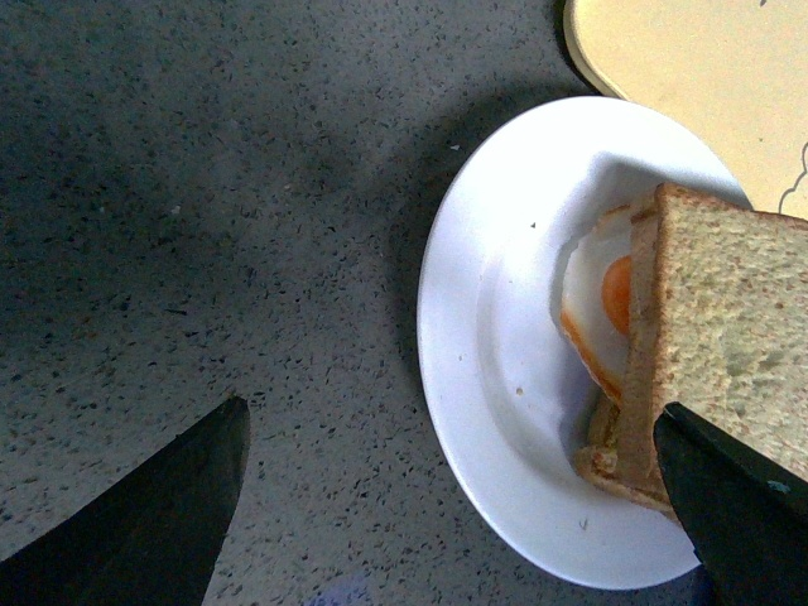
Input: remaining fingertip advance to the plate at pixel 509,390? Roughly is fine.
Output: 9 centimeters
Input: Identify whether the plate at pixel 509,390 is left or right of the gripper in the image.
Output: right
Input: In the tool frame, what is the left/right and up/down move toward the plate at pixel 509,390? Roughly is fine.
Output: right: 4 centimeters and down: 7 centimeters
